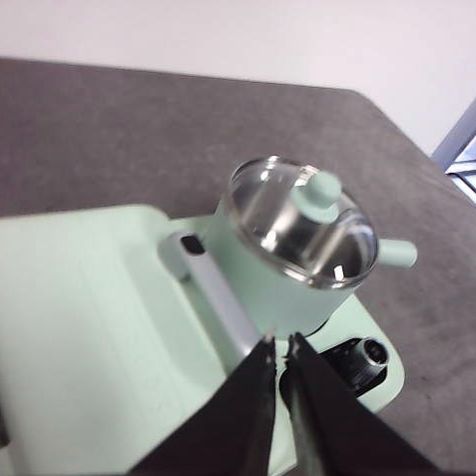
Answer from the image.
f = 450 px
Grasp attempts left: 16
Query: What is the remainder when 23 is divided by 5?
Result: 3
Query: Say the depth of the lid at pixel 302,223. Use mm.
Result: 401 mm.
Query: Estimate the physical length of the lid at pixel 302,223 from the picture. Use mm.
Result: 152 mm.
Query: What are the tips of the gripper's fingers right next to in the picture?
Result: They are right next to the lower end of a pale grey handle bar.
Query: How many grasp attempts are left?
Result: 16 attempts
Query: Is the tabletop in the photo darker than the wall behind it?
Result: Yes, it is darker.
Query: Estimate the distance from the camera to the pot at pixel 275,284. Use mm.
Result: 372 mm.
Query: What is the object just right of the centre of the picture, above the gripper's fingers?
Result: A mint-green pot with a clear lid
